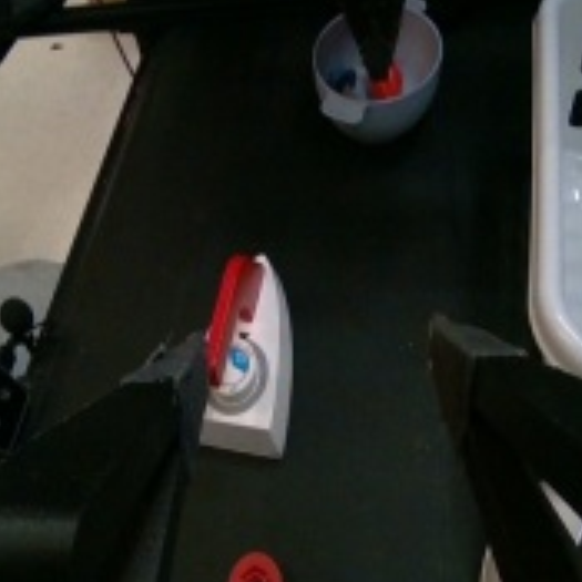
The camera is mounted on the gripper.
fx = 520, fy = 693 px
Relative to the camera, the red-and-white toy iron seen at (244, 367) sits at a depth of 346mm.
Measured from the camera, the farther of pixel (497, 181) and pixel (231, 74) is pixel (231, 74).
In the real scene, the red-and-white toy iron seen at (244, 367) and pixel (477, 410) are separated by 239mm, point to point.
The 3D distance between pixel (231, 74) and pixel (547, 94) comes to 357mm.
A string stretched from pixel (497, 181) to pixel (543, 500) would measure 389mm.
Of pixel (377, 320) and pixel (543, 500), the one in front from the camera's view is pixel (543, 500).
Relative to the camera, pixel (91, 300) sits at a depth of 445mm.
